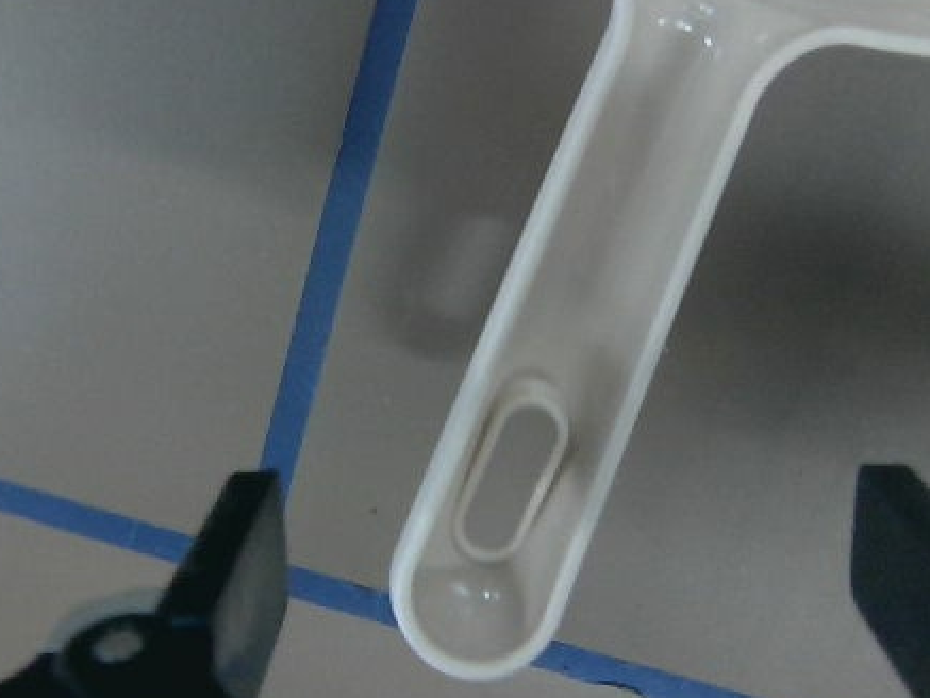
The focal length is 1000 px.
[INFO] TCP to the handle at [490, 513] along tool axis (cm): 10
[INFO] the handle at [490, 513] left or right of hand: left
